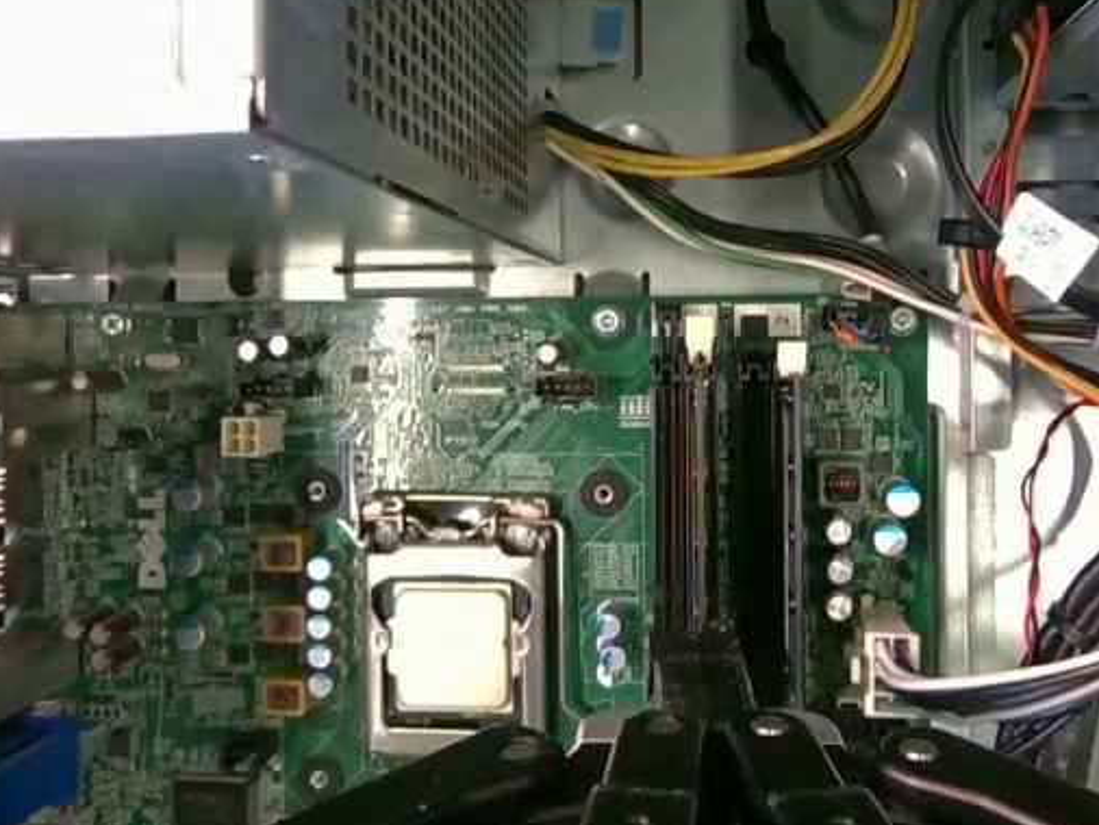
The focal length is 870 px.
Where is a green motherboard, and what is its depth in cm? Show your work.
Pixel: (602, 470)
Edges: (39, 574), (931, 547)
Apparent span = sqrt((931 - 39)^2 + (574 - 547)^2) = 892 px
True span: about 23.3 cm
Distance = focal length * true span / apparent span = 870 * 23.3 / 892 = 22.7 cm
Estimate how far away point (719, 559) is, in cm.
21.0
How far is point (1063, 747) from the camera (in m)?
0.153
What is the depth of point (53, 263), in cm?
21.4
